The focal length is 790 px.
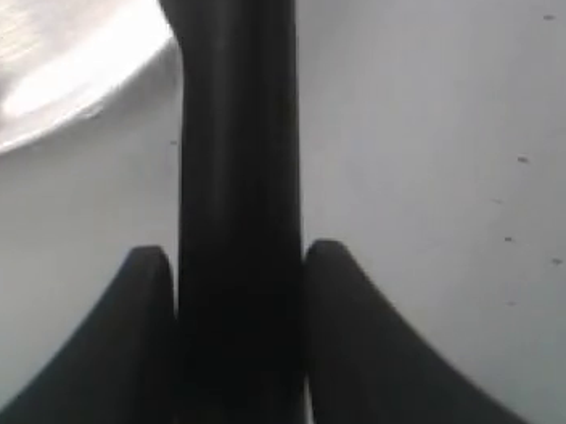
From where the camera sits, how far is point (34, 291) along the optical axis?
9.53 inches

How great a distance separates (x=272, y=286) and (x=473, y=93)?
13.4cm

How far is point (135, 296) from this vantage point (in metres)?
0.101

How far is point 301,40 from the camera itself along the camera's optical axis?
8.89 inches

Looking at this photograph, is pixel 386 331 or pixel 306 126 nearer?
pixel 386 331

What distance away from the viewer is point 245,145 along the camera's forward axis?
4.19 inches

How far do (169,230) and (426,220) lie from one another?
0.074 metres

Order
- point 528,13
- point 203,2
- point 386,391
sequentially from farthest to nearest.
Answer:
1. point 528,13
2. point 203,2
3. point 386,391

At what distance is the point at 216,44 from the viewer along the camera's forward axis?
0.106m

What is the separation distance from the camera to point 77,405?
0.080 m

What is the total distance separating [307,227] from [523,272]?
59 mm

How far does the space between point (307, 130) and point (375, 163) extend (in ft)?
0.069

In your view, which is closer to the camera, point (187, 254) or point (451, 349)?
point (187, 254)

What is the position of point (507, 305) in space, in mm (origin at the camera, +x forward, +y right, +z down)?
(226, 60, 25)

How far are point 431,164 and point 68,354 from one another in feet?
0.501

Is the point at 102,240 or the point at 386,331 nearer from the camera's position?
the point at 386,331

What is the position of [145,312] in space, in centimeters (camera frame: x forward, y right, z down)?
(9.8, -1.7, 1.2)

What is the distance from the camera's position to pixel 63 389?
8.2 cm

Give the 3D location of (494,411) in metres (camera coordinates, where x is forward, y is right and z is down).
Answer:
(0.079, 0.019, 0.018)

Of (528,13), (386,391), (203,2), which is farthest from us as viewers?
(528,13)

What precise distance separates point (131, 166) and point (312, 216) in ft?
0.184

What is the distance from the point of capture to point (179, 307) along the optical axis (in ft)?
0.357

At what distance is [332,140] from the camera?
0.746 ft
